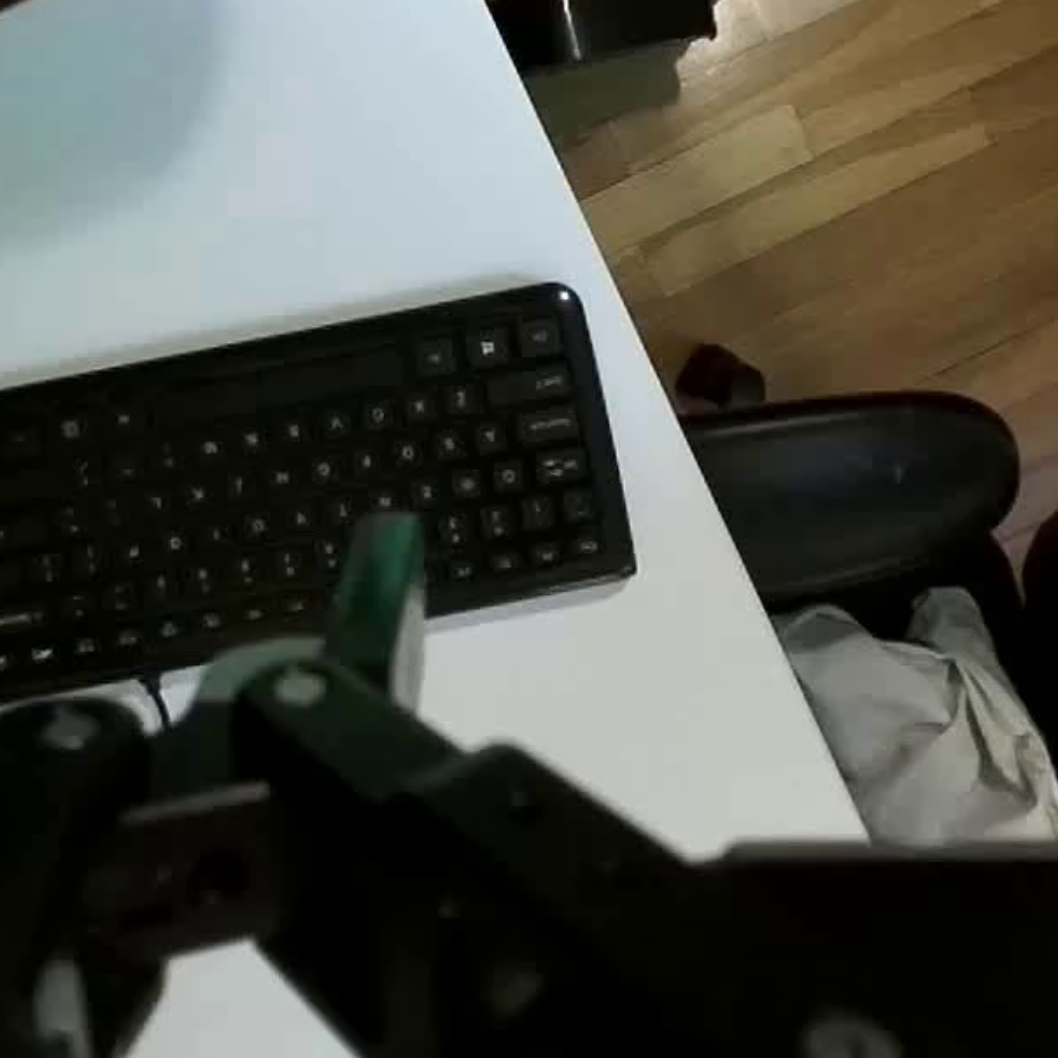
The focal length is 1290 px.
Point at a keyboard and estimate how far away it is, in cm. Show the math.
Location: (86, 515)
Edge pixels: (70, 377), (130, 676)
Size in pixels = √((130 - 70)² + (676 - 377)²) = 305 px
Real size ≈ 13.6 cm
Depth = focal length × real size / size in pixels = 1290 × 13.6 / 305 = 57.5 cm
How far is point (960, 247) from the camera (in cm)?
139.9
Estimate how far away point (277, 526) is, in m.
0.575
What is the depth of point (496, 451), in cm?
57.6
